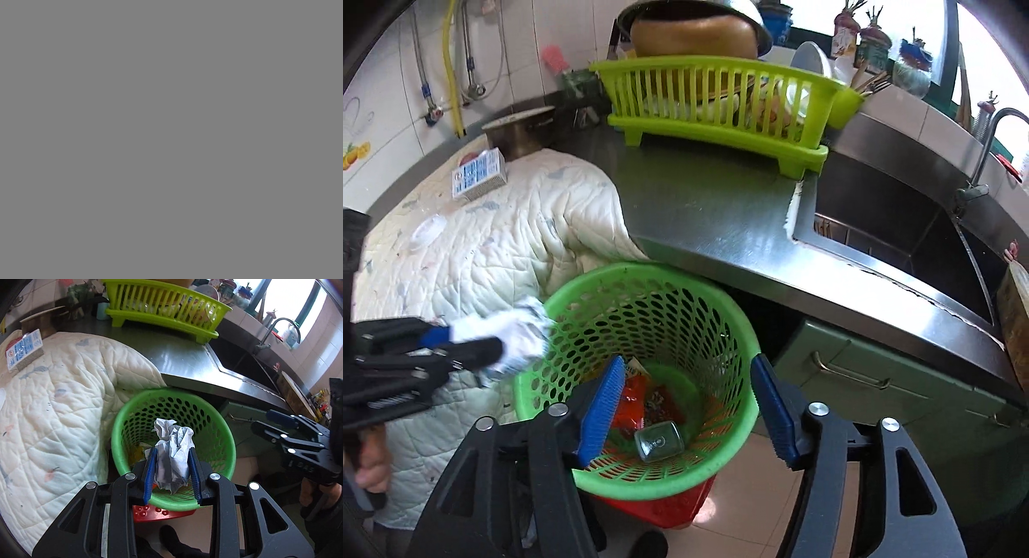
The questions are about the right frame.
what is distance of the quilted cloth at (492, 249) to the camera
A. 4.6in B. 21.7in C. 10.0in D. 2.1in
C.

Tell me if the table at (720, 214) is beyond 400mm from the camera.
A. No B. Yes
A.

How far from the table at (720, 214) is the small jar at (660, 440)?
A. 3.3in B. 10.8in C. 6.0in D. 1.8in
B.

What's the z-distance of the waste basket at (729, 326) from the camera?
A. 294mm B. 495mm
A.

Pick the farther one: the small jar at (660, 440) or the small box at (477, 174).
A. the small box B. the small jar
A.

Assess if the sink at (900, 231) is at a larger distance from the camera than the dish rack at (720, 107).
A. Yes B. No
A.

